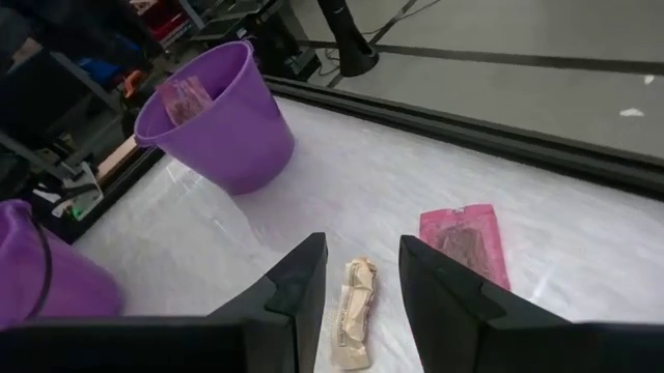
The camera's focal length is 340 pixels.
> I need to know which of the tan candy near column 355, row 310 and the spot at column 247, row 211 is farther from the camera.
spot at column 247, row 211
> Work out how far the spot at column 418, row 303 is from the tan candy near column 355, row 310. I need it in mm.
159
> Check whether the spot at column 418, row 303 lies at a greater depth than the spot at column 417, row 94. Answer yes or no.
no
